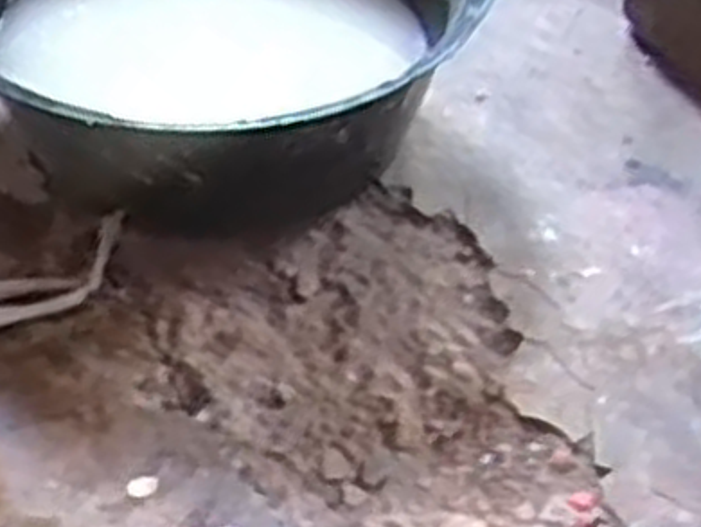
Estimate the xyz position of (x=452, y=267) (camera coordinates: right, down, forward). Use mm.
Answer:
(78, 3, 1032)

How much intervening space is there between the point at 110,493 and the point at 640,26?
0.662m

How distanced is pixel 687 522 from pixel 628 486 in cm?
4.5

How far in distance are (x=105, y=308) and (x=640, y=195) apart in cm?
44.0

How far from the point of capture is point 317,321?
1007 mm

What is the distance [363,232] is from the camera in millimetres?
1049

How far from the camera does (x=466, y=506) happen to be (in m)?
0.901

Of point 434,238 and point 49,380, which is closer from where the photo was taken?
point 49,380

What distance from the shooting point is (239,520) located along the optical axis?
0.854 metres

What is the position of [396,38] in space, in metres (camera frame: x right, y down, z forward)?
(0.042, -0.205, 1.227)

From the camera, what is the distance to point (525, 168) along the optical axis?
1.098m

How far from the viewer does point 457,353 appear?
97.4 cm

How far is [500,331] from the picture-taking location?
989mm

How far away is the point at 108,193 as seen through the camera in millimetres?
994

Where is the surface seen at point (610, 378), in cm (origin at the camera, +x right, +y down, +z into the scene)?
(18.7, 8.3, 95.6)

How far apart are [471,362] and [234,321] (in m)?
0.178

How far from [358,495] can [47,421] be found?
21.2 cm

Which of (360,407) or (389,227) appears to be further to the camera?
(389,227)

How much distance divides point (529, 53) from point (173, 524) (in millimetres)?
589

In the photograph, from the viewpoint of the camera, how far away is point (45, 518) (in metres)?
0.855

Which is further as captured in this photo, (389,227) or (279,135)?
(389,227)
